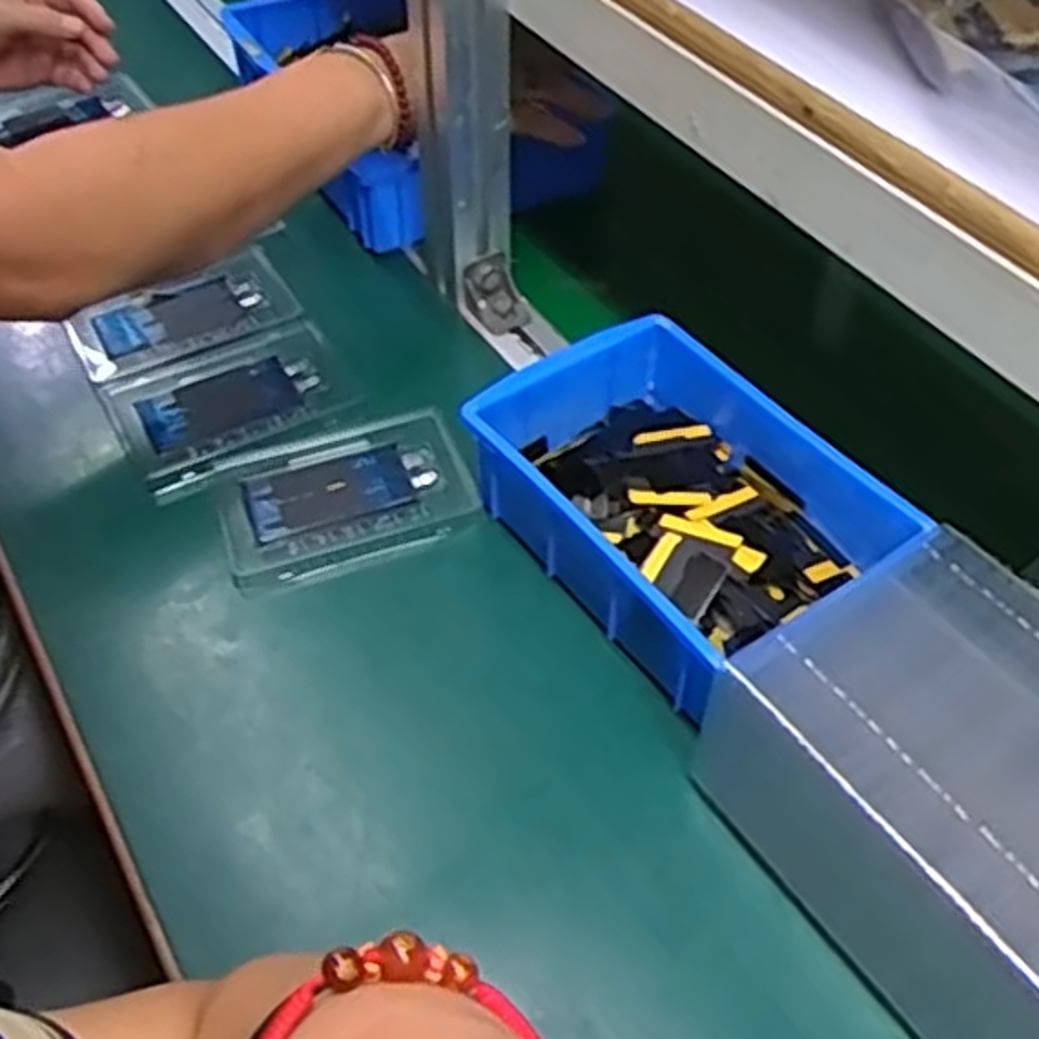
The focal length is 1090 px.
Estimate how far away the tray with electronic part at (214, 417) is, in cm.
62.4
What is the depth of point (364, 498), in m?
0.571
